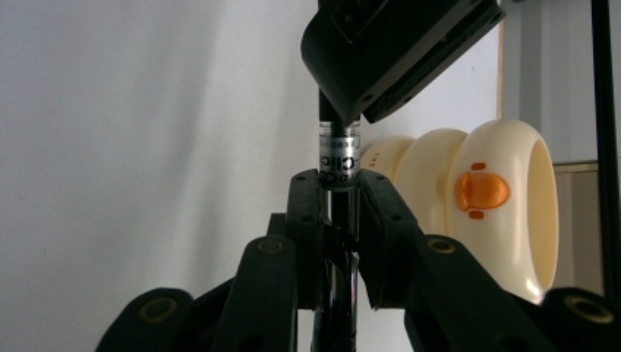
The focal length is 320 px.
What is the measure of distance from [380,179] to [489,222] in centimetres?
7.1

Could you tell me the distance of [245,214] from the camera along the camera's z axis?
0.153 meters

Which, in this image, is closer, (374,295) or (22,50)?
(374,295)

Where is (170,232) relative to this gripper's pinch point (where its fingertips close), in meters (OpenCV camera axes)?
(-0.065, 0.014, 0.016)

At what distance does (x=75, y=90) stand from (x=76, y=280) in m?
0.065

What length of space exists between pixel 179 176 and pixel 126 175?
0.020m

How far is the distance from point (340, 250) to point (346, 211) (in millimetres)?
10

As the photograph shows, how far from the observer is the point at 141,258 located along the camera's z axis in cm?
12.0

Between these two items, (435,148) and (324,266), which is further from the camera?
(435,148)

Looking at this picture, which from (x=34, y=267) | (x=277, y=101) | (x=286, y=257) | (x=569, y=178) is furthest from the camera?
(x=569, y=178)

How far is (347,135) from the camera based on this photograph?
0.074 m

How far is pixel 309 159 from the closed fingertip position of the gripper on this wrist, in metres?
0.076

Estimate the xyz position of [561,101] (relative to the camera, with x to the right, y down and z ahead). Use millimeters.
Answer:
(1015, -300, 1266)

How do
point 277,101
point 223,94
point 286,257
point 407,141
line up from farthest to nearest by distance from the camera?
point 407,141 > point 277,101 > point 223,94 > point 286,257

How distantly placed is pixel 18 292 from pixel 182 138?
2.86 inches

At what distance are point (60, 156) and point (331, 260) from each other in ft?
0.314

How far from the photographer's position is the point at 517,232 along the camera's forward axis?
0.453 feet

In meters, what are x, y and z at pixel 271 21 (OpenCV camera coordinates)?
(-0.020, -0.084, 0.171)

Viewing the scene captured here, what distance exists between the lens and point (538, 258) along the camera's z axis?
7.42 inches

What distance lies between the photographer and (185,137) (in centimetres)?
13.5

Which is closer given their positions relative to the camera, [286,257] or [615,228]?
[286,257]

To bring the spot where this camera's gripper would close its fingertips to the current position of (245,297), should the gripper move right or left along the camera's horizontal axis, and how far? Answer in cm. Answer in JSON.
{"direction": "left", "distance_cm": 2.0}

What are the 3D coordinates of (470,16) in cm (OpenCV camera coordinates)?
(3.1, -3.0, 6.0)

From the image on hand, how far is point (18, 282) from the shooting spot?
9.6cm

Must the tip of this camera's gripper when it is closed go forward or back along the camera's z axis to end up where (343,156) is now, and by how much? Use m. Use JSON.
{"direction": "back", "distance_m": 0.038}

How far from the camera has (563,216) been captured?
3.924ft

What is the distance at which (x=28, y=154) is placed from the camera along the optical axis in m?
0.099
